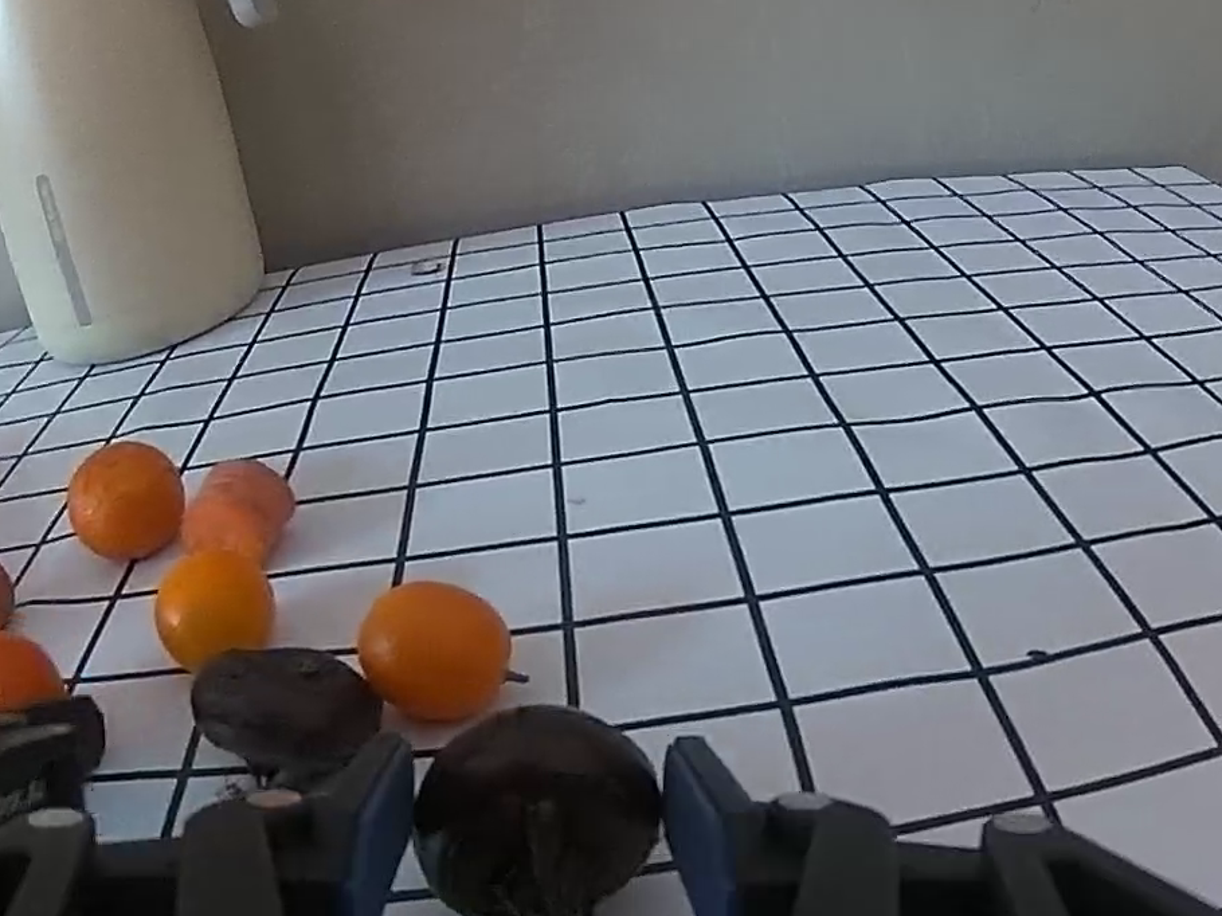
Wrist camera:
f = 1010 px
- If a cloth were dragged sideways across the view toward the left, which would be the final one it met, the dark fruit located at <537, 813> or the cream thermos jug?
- The cream thermos jug.
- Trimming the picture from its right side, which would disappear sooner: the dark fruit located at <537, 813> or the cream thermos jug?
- The dark fruit.
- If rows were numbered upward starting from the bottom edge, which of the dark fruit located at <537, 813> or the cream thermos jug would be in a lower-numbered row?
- The dark fruit.
